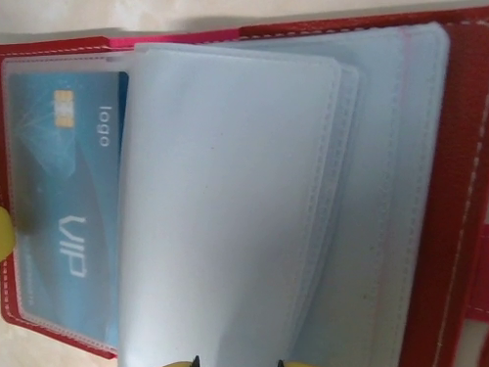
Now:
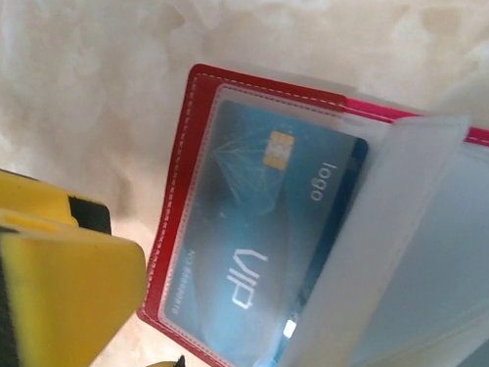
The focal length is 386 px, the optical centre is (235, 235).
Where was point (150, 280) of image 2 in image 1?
[5, 279]
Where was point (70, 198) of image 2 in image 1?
out of view
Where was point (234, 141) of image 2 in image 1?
[28, 113]
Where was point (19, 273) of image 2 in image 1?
out of view
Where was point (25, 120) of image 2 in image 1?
out of view
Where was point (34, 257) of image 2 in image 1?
out of view
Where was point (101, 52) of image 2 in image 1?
out of view
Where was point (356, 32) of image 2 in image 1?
out of view
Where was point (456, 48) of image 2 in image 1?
out of view
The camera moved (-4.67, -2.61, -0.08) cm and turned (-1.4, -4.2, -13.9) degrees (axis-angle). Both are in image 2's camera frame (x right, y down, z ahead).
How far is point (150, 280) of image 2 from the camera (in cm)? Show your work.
Same point in image 1: (5, 279)
Lens distortion: small
Without the rotation = (5, 279) rotated by (1.4, 4.2, 13.9) degrees = (39, 217)
Shift in x = 39 - 150 = -111 px
Pixels from centre = 39 - 235 = -196 px
Depth = (focal length * move right - pixels from centre * move ahead) / shift = (386 * (-4.67) - (-196) * (-0.08)) / (-111) = (-1802.62 - 15.68) / (-111) = -1818.3 / (-111) = 16.4 cm
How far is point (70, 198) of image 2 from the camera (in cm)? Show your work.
Same point in image 1: out of view, so can't triangulate
Depth by eye: about 15.1 cm
